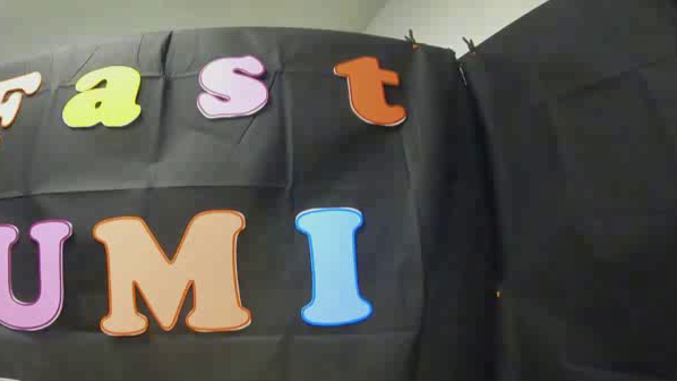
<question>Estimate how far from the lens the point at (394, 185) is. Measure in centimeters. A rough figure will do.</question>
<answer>Close to 82 centimeters.</answer>
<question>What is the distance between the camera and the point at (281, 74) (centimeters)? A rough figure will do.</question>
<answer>Approximately 84 centimeters.</answer>
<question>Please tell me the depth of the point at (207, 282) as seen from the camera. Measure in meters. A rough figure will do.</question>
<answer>Somewhere near 0.66 meters.</answer>
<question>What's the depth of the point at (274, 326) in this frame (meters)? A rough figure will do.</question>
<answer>The depth is 0.67 meters.</answer>
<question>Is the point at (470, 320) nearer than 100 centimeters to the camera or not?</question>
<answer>Yes.</answer>
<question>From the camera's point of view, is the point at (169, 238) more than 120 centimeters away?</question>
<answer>No.</answer>
